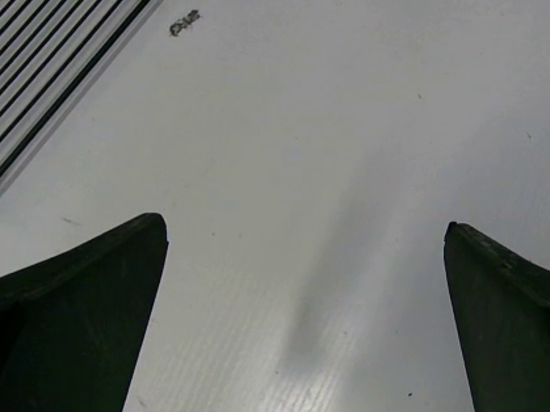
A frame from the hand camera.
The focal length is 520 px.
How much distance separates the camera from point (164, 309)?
0.350 m
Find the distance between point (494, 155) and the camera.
0.335 m
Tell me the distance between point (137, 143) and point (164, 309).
0.122 m
